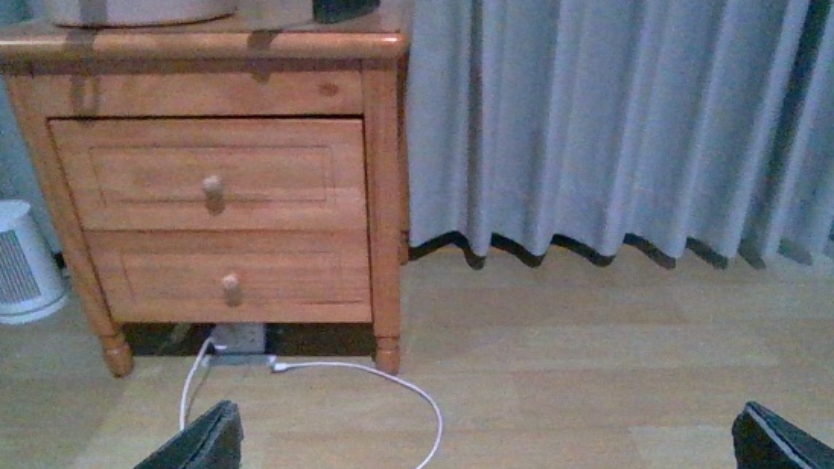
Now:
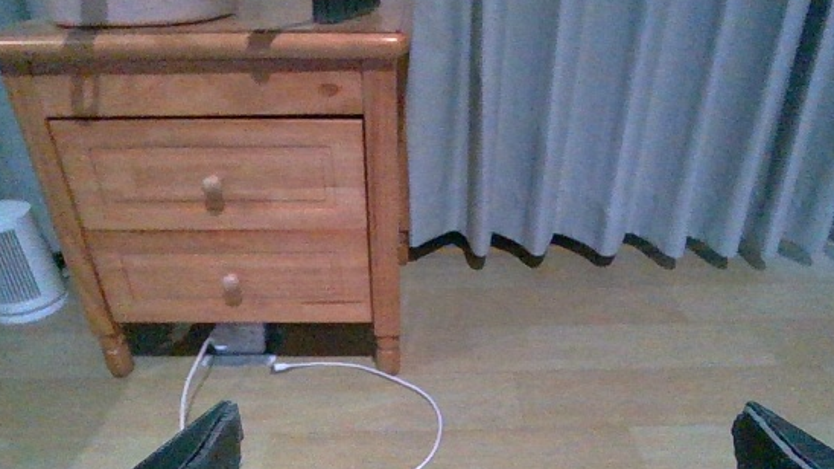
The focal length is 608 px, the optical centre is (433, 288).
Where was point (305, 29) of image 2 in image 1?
[305, 29]
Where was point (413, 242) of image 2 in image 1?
[413, 242]
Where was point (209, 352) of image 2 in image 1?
[209, 352]
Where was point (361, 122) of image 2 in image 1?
[361, 122]
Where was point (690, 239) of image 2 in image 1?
[690, 239]
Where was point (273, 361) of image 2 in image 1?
[273, 361]
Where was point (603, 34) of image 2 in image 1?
[603, 33]
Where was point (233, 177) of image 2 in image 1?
[233, 177]
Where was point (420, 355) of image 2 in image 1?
[420, 355]
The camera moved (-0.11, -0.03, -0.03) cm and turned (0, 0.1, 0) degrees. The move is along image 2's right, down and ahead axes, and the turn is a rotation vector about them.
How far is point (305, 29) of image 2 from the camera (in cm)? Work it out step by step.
Same point in image 1: (305, 29)
Lens distortion: small
With the camera's turn undone = (305, 29) rotated by (0, -0.1, 0) degrees = (304, 29)
Shift in x = 304 - 305 = -1 px, too small to triangulate
Depth: about 69.5 cm
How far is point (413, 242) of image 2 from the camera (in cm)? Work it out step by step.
Same point in image 1: (413, 242)
Lens distortion: small
With the camera's turn undone = (413, 242) rotated by (0, -0.1, 0) degrees = (412, 242)
Shift in x = 412 - 413 = -1 px, too small to triangulate
Depth: about 124.6 cm
